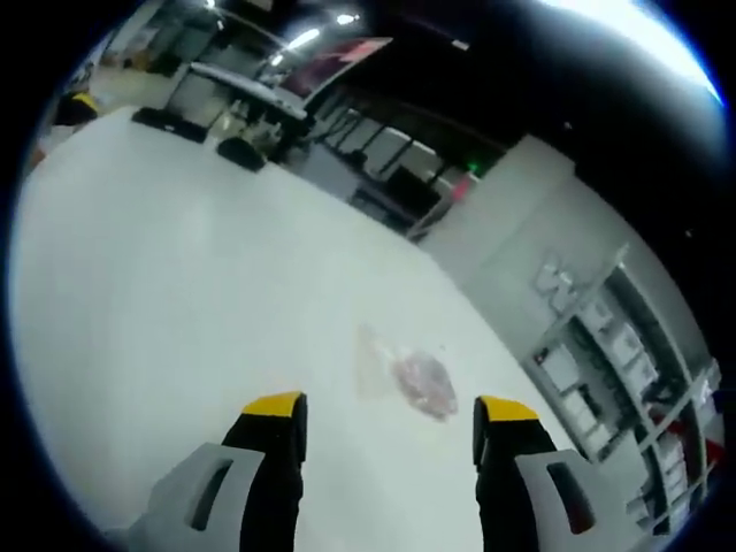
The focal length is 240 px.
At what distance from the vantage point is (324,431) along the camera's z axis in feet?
0.441

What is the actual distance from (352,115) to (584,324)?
202.96 inches

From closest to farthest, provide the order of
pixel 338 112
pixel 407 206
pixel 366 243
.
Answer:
1. pixel 366 243
2. pixel 407 206
3. pixel 338 112

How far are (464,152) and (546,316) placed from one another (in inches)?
97.26

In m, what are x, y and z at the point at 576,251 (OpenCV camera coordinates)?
(2.141, -0.391, 2.065)

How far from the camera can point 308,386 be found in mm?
155

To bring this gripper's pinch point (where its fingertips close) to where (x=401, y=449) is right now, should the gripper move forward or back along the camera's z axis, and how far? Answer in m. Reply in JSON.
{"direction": "forward", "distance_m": 0.036}

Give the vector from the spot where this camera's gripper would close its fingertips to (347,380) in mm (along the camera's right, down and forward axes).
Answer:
(-40, 20, 59)

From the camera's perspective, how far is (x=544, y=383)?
1.776m

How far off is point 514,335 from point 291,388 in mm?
2692

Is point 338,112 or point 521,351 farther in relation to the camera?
point 338,112

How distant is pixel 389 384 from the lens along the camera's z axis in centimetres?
22.0

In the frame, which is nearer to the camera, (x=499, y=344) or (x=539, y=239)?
(x=499, y=344)

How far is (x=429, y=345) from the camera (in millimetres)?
353

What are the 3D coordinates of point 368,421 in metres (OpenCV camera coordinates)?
(-0.011, 0.103, 0.167)

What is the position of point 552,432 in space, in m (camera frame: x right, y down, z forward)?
(0.506, 0.438, 0.500)

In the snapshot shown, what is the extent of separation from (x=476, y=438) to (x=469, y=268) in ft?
8.775

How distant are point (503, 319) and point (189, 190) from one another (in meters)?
2.754

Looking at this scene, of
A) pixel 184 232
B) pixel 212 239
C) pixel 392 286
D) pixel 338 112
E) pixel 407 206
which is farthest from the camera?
pixel 338 112

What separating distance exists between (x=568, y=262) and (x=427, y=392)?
275.6 centimetres

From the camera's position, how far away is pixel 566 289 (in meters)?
2.103

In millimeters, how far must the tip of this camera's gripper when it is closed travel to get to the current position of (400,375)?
123

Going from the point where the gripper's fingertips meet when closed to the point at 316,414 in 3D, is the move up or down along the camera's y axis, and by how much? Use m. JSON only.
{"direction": "down", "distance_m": 0.029}

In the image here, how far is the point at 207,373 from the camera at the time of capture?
105 millimetres

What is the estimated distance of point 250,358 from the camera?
0.136m

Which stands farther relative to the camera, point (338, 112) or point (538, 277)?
point (338, 112)

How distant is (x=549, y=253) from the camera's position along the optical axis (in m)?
2.246
